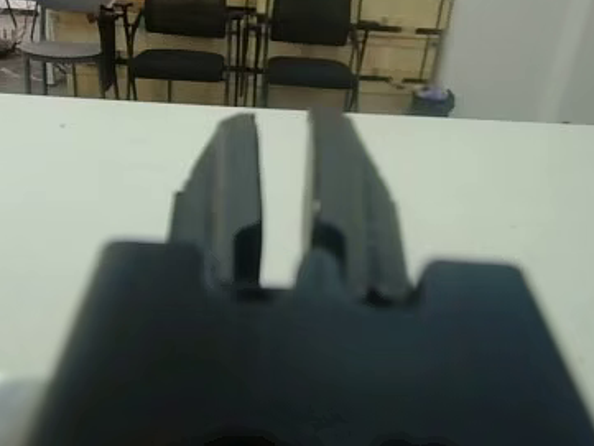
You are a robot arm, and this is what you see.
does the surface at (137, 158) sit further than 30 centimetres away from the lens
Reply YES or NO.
YES

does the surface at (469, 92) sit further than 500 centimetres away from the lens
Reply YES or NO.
NO

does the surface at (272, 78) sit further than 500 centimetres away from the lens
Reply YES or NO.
NO

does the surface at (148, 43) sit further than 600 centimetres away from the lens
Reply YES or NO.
NO

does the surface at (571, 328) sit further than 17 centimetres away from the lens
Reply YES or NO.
YES

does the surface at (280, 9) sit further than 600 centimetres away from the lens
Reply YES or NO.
NO

